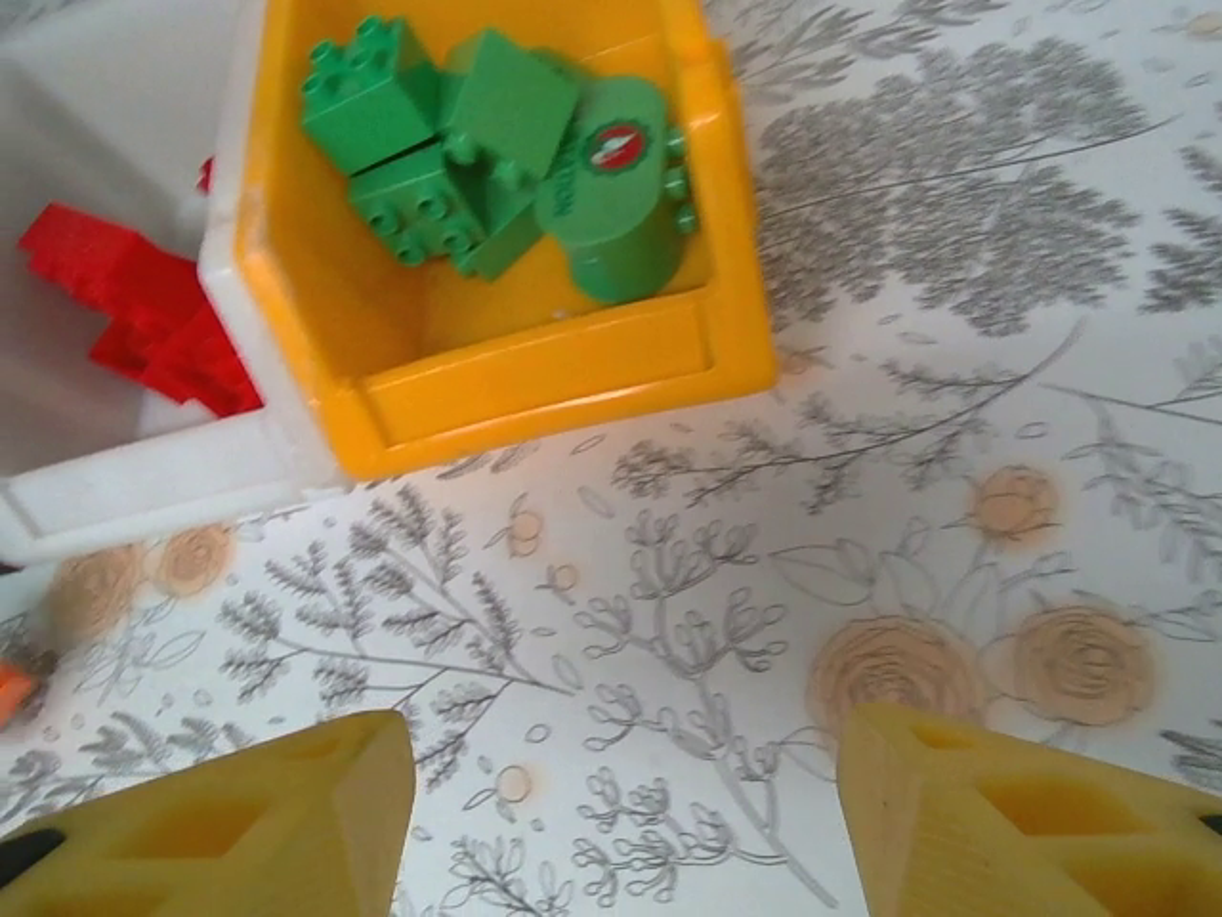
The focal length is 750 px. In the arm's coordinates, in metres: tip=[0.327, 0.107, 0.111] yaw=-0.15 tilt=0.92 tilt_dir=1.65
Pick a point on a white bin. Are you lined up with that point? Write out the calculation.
White bin: pixel (111, 85)
Going straight down, the gripper lands at: (743, 773)
Error right in the picture: about -0.197 m
Error up in the picture: about 0.233 m
Picture right, in the arm's axes = (cos(yaw), sin(yaw)) = (cos(-0.15), sin(-0.15)) = (0.989, -0.149)
Picture up, in the arm's axes = (-sin(yaw), cos(yaw)) = (0.149, 0.989)
Move = error right * picture right + error up * picture up = -0.197 * (0.989, -0.149) + 0.233 * (0.149, 0.989) = (-0.160, 0.260) m
New position = tip + move = (0.327, 0.107) + (-0.160, 0.260) = (0.167, 0.367) m
Length of the move = sqrt((-0.160)^2 + 0.260^2) = 0.305 m
Lined up (within 0.02 m)? 0.305 >= 0.02, so no
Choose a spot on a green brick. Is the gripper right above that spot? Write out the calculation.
Green brick: pixel (371, 94)
Going straight down, the gripper lands at: (743, 773)
Error right in the picture: about -0.069 m
Error up in the picture: about 0.163 m
Picture right, in the arm's axes = (cos(yaw), sin(yaw)) = (cos(-0.15), sin(-0.15)) = (0.989, -0.149)
Picture up, in the arm's axes = (-sin(yaw), cos(yaw)) = (0.149, 0.989)
Move = error right * picture right + error up * picture up = -0.069 * (0.989, -0.149) + 0.163 * (0.149, 0.989) = (-0.044, 0.171) m
New position = tip + move = (0.327, 0.107) + (-0.044, 0.171) = (0.283, 0.278) m
Length of the move = sqrt((-0.044)^2 + 0.171^2) = 0.177 m
Lined up (within 0.02 m)? 0.177 >= 0.02, so no
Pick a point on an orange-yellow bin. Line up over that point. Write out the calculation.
Orange-yellow bin: pixel (422, 367)
Going straight down, the gripper lands at: (743, 773)
Error right in the picture: about -0.065 m
Error up in the picture: about 0.095 m
Picture right, in the arm's axes = (cos(yaw), sin(yaw)) = (cos(-0.15), sin(-0.15)) = (0.989, -0.149)
Picture up, in the arm's axes = (-sin(yaw), cos(yaw)) = (0.149, 0.989)
Move = error right * picture right + error up * picture up = -0.065 * (0.989, -0.149) + 0.095 * (0.149, 0.989) = (-0.050, 0.104) m
New position = tip + move = (0.327, 0.107) + (-0.050, 0.104) = (0.277, 0.211) m
Length of the move = sqrt((-0.050)^2 + 0.104^2) = 0.115 m
Lined up before moving (within 0.02 m)? 0.115 >= 0.02, so no
